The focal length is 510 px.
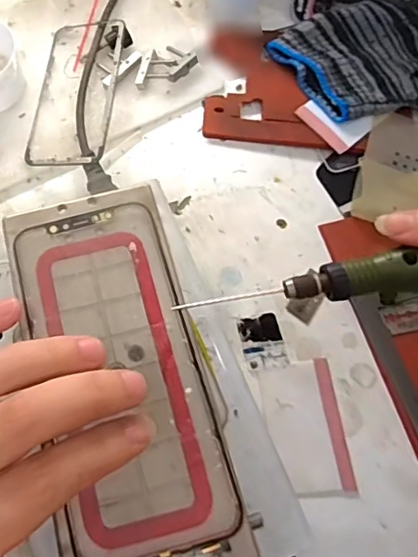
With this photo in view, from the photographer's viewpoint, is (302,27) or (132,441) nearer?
(132,441)

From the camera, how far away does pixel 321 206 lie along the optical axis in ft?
1.42

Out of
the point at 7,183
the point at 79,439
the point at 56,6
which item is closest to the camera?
the point at 79,439

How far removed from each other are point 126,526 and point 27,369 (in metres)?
0.07

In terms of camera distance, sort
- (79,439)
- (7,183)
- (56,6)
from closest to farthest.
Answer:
(79,439) < (7,183) < (56,6)

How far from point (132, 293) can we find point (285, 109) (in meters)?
0.27

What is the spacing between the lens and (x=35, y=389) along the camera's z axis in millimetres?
189

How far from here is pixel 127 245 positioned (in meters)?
0.24

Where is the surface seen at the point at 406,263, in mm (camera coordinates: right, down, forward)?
(78, -9, 237)

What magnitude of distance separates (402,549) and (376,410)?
79 millimetres

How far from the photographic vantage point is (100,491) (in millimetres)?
221

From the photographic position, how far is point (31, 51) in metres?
0.41

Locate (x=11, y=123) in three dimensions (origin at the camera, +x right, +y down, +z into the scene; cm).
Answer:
(-16.3, -12.8, 38.9)

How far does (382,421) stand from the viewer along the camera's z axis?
406 millimetres

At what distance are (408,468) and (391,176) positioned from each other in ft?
0.67

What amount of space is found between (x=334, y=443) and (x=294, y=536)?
10.7 centimetres

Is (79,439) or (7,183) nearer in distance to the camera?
(79,439)

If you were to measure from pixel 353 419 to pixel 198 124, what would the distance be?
0.800 feet

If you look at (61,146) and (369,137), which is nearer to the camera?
(61,146)

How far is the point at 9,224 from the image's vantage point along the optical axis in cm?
23.3

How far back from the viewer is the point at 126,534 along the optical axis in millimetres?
218

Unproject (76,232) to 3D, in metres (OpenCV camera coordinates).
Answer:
(-0.063, -0.022, 0.237)

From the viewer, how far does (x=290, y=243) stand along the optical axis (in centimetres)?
42.1
